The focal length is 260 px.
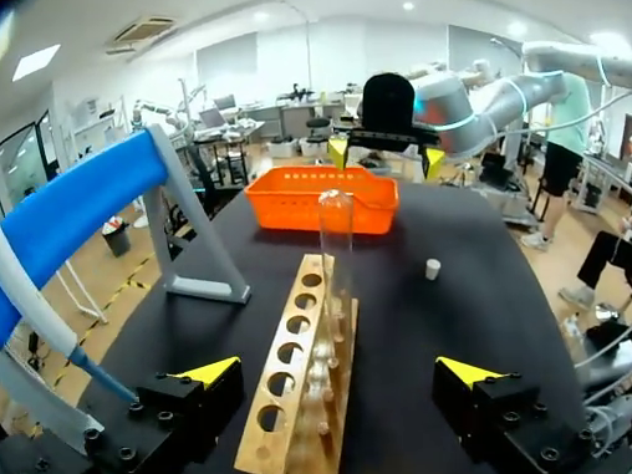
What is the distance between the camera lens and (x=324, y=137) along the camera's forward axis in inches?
130.23

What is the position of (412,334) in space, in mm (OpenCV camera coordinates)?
(121, 121, 301)

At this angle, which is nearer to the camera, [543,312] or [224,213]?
[543,312]

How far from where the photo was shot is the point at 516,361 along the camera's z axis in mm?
234

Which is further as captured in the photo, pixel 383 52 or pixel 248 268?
pixel 383 52

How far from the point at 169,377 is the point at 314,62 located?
214.29 inches

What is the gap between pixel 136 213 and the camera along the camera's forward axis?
2828 mm

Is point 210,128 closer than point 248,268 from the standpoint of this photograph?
No

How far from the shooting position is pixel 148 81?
379.4cm

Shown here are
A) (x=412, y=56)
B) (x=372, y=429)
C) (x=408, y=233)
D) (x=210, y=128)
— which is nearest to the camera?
(x=372, y=429)

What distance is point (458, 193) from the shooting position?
0.65 meters

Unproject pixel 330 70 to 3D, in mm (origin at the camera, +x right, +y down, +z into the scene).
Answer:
(204, -3200, 4316)

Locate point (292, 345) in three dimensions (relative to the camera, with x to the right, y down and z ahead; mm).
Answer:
(-21, 92, 213)

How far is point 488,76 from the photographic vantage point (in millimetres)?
1111

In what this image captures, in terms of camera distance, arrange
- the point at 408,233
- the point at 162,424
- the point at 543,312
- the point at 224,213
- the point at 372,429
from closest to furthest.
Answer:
the point at 162,424 < the point at 372,429 < the point at 543,312 < the point at 408,233 < the point at 224,213

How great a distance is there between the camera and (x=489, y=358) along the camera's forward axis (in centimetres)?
24.8

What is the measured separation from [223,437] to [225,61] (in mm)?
6293

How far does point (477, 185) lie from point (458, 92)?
190.6 cm

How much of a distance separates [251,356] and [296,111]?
407.4 cm

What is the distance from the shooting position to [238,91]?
4947 millimetres

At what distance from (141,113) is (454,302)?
2933 millimetres

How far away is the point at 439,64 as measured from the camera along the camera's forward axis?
1.93m

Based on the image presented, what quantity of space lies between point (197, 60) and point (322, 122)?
164.47 inches
